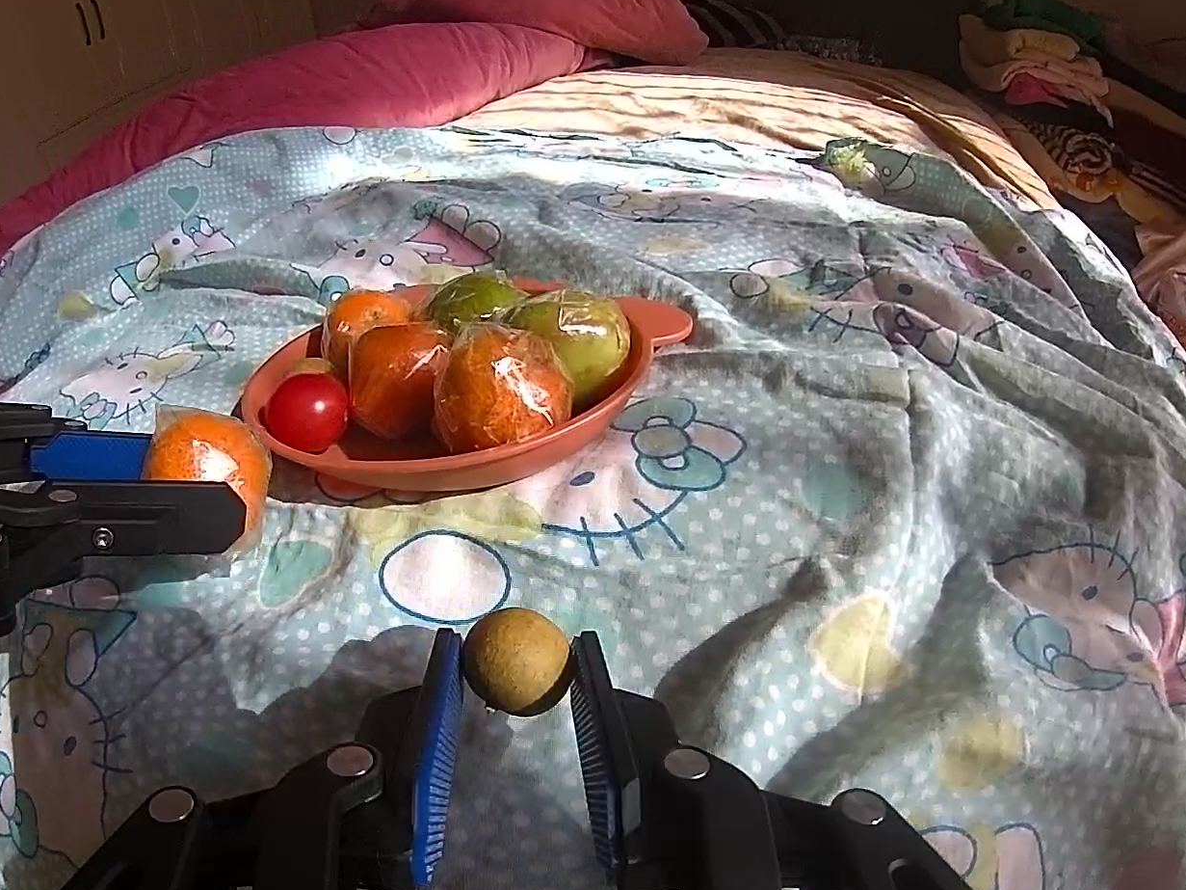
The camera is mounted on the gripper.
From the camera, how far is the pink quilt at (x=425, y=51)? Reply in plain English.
The pink quilt sits about 571 millimetres away.
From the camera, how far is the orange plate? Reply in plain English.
The orange plate sits about 161 millimetres away.
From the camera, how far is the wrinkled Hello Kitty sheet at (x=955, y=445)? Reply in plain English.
The wrinkled Hello Kitty sheet sits about 146 millimetres away.
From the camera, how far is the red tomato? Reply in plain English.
The red tomato sits about 190 millimetres away.
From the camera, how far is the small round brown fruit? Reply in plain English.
The small round brown fruit sits about 108 millimetres away.
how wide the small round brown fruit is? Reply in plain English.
21 millimetres or so.
